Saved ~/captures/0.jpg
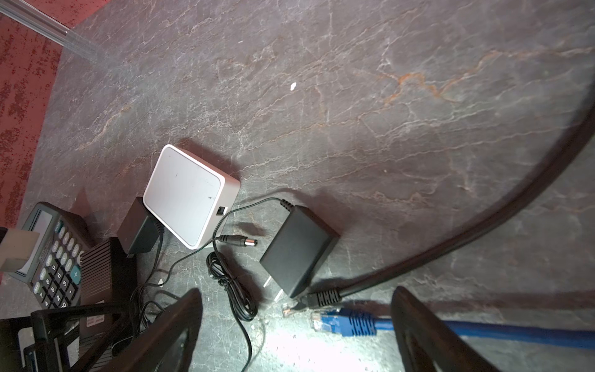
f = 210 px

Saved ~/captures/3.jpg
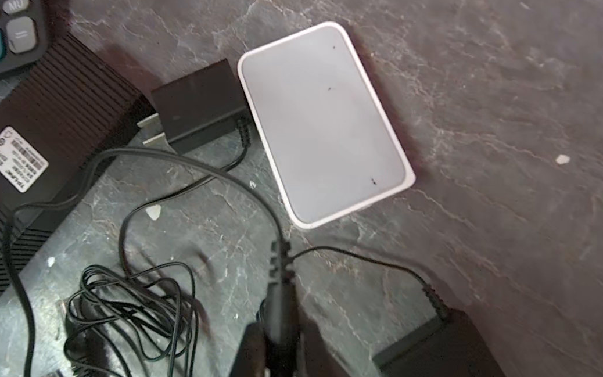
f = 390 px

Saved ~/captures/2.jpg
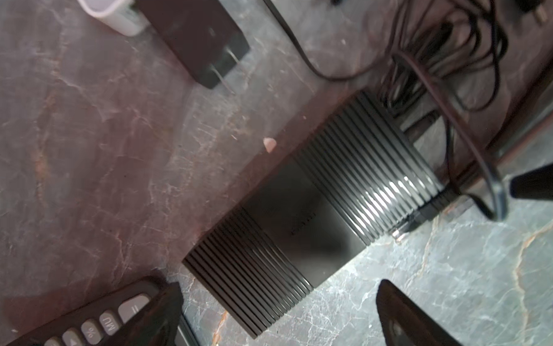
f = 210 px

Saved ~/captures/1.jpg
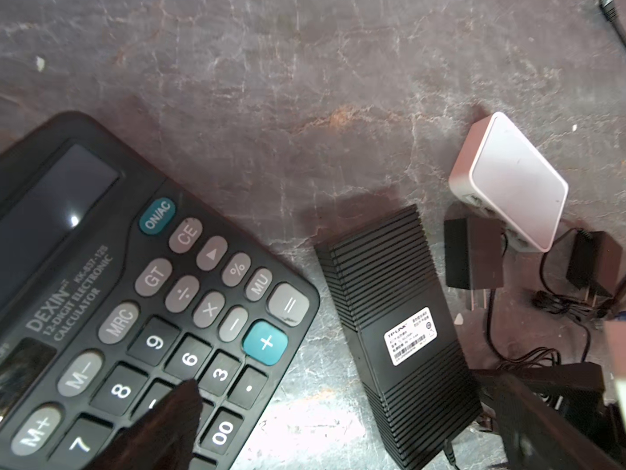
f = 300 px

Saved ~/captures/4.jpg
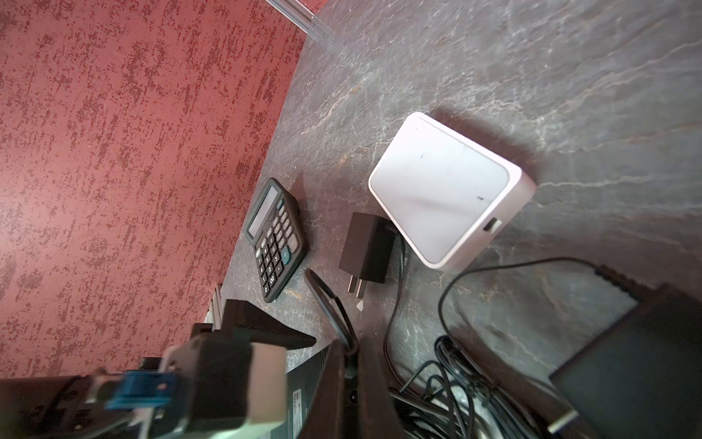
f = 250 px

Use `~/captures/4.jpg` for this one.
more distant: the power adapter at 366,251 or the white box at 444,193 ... The power adapter.
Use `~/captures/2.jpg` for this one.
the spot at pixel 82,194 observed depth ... 6.1 inches.
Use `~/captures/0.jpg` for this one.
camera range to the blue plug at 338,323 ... 5.4 inches.
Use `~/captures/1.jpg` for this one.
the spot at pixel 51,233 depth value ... 5.1 inches.
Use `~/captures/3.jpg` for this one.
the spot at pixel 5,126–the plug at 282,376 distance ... 8.6 inches.
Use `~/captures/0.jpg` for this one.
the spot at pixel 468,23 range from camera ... 5.6 inches.
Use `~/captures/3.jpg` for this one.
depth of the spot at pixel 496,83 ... 9.8 inches.
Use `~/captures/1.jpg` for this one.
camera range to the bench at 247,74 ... 7.3 inches.
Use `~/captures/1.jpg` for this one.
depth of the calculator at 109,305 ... 5.5 inches.
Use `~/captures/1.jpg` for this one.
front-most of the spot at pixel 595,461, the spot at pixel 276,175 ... The spot at pixel 595,461.
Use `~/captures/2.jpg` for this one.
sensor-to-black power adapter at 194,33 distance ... 4.2 inches.
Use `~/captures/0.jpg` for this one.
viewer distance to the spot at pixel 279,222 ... 7.1 inches.
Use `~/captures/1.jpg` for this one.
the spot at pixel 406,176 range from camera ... 8.6 inches.
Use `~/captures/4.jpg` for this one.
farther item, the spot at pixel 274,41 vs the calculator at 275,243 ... The spot at pixel 274,41.
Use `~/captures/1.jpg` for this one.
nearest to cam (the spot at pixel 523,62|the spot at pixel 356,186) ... The spot at pixel 356,186.
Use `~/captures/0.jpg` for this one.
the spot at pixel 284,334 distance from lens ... 6.4 inches.
